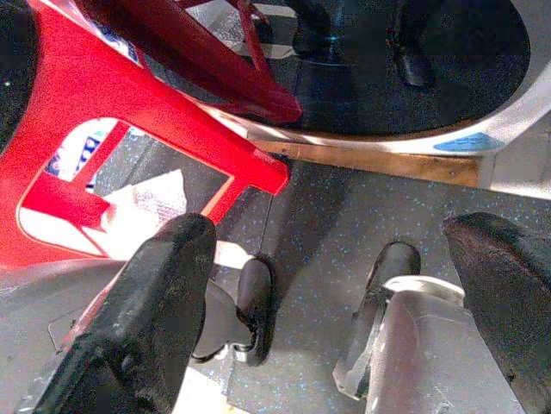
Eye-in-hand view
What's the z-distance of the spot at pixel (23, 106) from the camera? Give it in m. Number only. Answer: 0.293
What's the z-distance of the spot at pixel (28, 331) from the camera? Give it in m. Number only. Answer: 0.169
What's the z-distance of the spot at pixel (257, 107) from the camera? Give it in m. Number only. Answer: 0.601
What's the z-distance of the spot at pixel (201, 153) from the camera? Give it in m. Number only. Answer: 0.510
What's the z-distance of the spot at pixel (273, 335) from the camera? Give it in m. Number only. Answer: 0.667
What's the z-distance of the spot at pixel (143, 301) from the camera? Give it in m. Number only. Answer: 0.060
